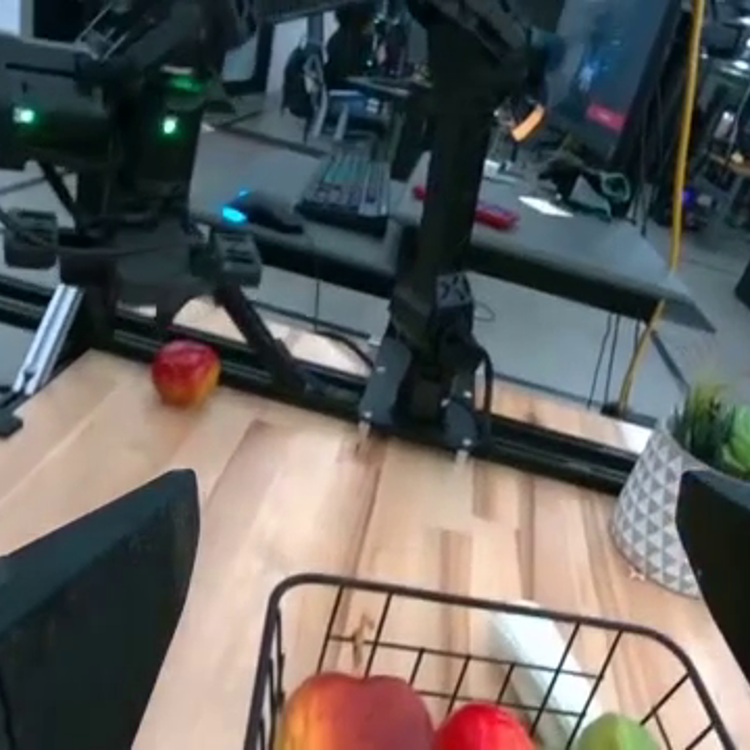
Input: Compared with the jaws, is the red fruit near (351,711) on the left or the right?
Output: Confirmed: left.
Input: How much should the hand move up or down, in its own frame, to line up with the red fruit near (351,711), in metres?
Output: Move 0.159 m down.
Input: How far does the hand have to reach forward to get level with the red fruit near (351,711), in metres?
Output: The red fruit near (351,711) is 0.105 m ahead.
